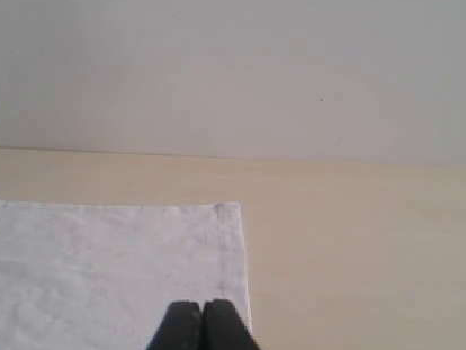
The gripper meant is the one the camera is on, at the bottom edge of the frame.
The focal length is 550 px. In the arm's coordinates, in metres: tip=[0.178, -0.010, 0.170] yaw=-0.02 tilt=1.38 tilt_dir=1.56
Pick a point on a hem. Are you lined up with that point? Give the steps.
Hem: at (240, 266)
Spot straight below the gripper: below the image
Offset right in the image ≈ 0.041 m
Offset up in the image ≈ 0.296 m
Image right, in the arm's axes = (cos(yaw), sin(yaw)) = (cos(-0.02), sin(-0.02)) = (1.000, -0.020)
Image up, in the arm's axes = (-sin(yaw), cos(yaw)) = (0.020, 1.000)
Move = offset right × image right + offset up × image up = 0.041 × (1.000, -0.020) + 0.296 × (0.020, 1.000) = (0.047, 0.295) m
Goal = tip + move = (0.178, -0.010) + (0.047, 0.295) = (0.225, 0.285) m
Distance to move = √(0.047² + 0.295²) = 0.299 m
Lined up (within 0.02 m)? 0.299 ≥ 0.02, so no
